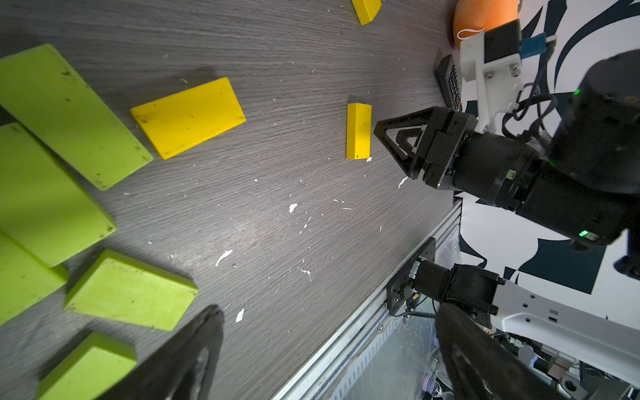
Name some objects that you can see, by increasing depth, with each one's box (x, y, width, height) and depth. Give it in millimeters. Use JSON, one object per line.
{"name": "green block", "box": [36, 332, 101, 68], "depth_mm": 131}
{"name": "green block", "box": [65, 249, 133, 82], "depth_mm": 132}
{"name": "yellow block", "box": [131, 77, 115, 83], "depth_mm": 138}

